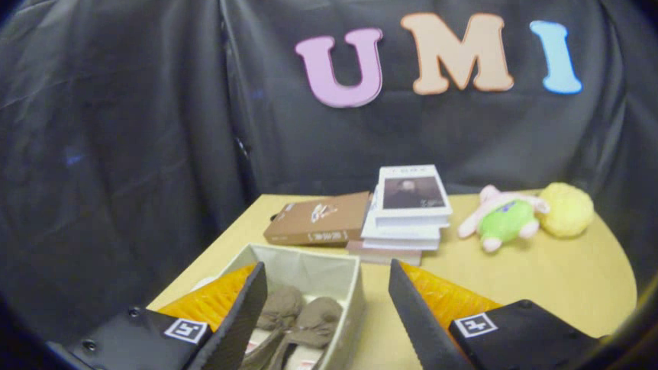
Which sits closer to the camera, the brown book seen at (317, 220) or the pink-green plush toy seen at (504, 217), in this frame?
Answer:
The pink-green plush toy
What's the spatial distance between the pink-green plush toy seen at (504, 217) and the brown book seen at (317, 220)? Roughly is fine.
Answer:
Around 18 inches
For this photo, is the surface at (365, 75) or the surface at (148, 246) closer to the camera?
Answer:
The surface at (148, 246)
